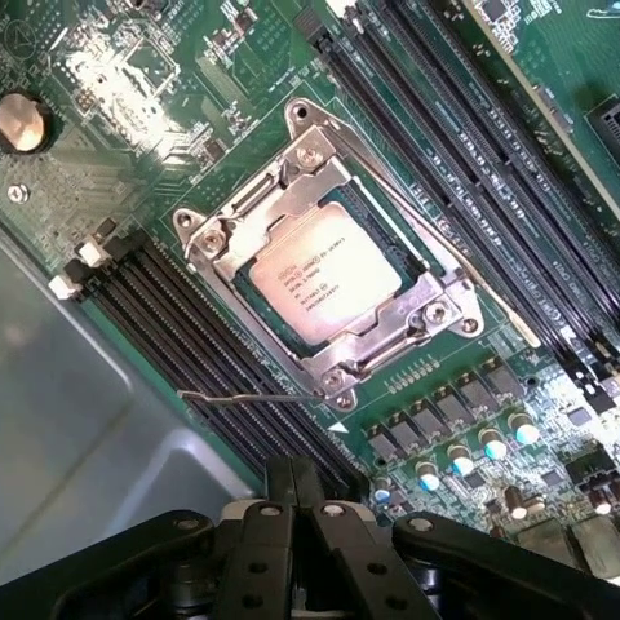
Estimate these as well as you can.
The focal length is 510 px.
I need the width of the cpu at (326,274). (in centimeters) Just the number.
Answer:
4.3
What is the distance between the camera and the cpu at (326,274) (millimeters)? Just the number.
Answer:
178
